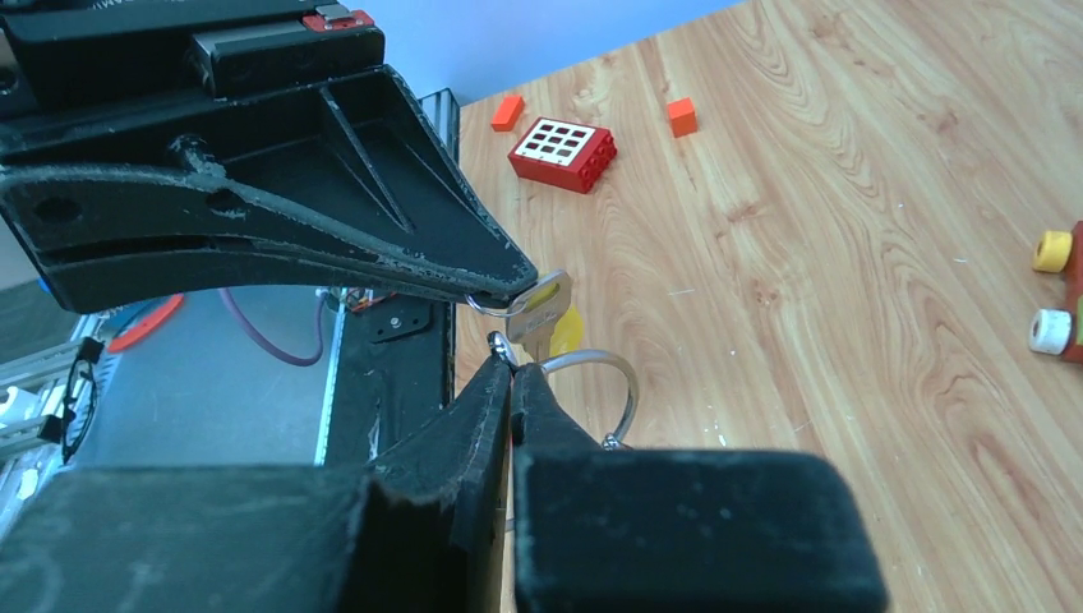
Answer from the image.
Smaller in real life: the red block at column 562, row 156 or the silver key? the silver key
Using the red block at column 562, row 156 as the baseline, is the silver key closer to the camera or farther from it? closer
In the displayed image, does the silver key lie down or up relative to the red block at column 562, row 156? down
